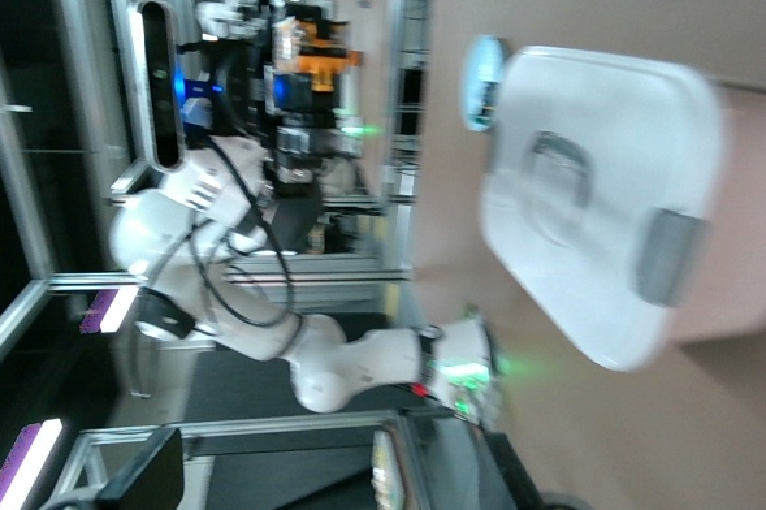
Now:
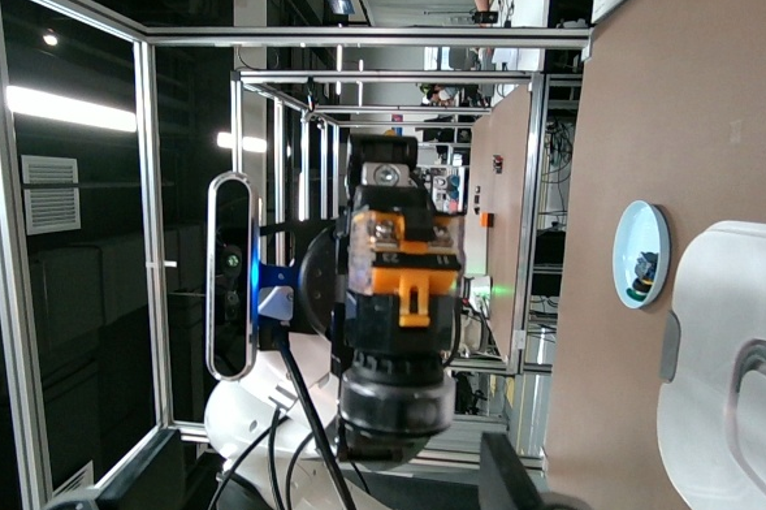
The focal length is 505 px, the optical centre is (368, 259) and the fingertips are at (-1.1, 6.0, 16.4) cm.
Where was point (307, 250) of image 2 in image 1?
[223, 64]
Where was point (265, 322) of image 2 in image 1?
[190, 127]
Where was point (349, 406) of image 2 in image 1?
[284, 143]
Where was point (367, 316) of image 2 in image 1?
[295, 87]
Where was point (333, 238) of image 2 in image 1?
[249, 50]
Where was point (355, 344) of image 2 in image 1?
[285, 107]
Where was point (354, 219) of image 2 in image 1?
[276, 28]
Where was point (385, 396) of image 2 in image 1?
[309, 133]
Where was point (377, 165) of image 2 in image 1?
out of view
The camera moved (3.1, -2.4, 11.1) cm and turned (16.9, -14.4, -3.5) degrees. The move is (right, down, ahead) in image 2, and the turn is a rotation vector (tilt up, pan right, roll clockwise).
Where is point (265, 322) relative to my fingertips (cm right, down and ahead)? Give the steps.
In image 1: (190, 127)
Lens distortion: small
Corrected for the turn = (190, 127) rotated by (-16.9, 14.4, 3.5) degrees = (331, 276)
Disparity in x = 331 - 265 = 66 px
Pixels from centre = 331 - 368 = -37 px
Depth = (focal length · move right - pixels from centre · move ahead) / disparity = (505 · 3.1 - (-37) · 11.1) / 66 = (1565.5 - (-410.7)) / 66 = 1976.2 / 66 = 29.9 cm
Right of the camera = (x - centre x) · depth / focal length = (265 - 368) · 29.9 / 505 = -6.1 cm
Down from the camera = (y - centre y) · depth / focal length = (322 - 259) · 29.9 / 505 = 3.7 cm
From the fingertips = (right, down, depth) - fingertips = (-6.1, 3.7, 29.9) - (-1.1, 6.0, 16.4) = (-5.0, -2.3, 13.5) cm
Between the fingers? no
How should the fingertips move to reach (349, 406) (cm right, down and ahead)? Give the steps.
In image 1: (284, 143)
Lens distortion: small
Corrected for the turn = (284, 143) rotated by (-16.9, 14.4, 3.5) degrees = (416, 294)
Disparity in y = 294 - 406 = -112 px
Pixels from centre = 294 - 259 = 35 px
Depth = (focal length · move down - pixels from centre · move ahead) / disparity = (505 · (-2.4) - 35 · 11.1) / (-112) = (-1212 - 388.5) / (-112) = -1600.5 / (-112) = 14.3 cm
Right of the camera = (x - centre x) · depth / focal length = (349 - 368) · 14.3 / 505 = -0.5 cm
Down from the camera = (y - centre y) · depth / focal length = (406 - 259) · 14.3 / 505 = 4.2 cm
From the fingertips = (right, down, depth) - fingertips = (-0.5, 4.2, 14.3) - (-1.1, 6.0, 16.4) = (0.6, -1.8, -2.1) cm
Between the fingers? no
